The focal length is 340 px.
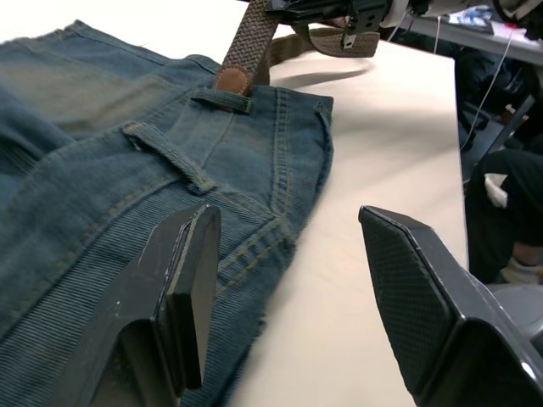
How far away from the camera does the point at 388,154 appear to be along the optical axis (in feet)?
0.951

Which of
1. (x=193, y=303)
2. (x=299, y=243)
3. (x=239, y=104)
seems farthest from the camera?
(x=239, y=104)

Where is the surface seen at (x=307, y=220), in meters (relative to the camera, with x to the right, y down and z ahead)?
(0.023, 0.012, 0.212)

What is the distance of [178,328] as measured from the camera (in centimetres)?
6.1

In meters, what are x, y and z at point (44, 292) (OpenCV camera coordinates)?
(-0.093, 0.037, 0.136)

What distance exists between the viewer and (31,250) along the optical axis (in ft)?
0.482

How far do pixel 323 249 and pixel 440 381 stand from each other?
132mm

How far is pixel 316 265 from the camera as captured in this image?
18.3 cm

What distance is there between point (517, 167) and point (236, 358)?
1.051 m

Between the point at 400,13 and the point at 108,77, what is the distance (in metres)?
0.276

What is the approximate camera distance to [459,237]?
0.727ft

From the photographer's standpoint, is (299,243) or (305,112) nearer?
(299,243)

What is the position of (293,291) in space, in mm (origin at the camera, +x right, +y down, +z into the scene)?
(11, 45, 169)

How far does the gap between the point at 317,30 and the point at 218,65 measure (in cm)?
11.6

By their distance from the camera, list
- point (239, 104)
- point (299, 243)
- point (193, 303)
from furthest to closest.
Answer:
1. point (239, 104)
2. point (299, 243)
3. point (193, 303)

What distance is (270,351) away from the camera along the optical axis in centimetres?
14.6

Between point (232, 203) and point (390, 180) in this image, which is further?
point (390, 180)

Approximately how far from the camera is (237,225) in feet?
0.567

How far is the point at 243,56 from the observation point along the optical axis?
0.299 metres

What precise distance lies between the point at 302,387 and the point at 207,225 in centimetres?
9.7

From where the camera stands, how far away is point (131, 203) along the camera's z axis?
16.4 centimetres

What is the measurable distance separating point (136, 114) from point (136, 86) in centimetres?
5.8

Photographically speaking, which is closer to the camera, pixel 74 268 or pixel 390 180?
pixel 74 268
